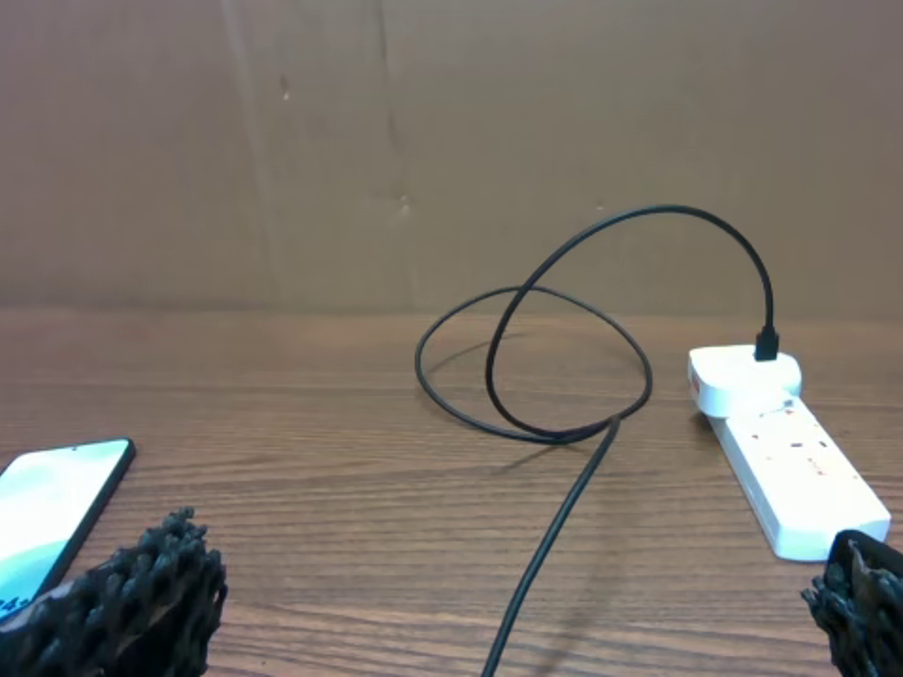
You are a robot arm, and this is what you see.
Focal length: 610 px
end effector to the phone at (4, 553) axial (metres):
0.181
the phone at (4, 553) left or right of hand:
left
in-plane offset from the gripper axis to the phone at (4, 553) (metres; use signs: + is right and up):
-0.292, -0.178
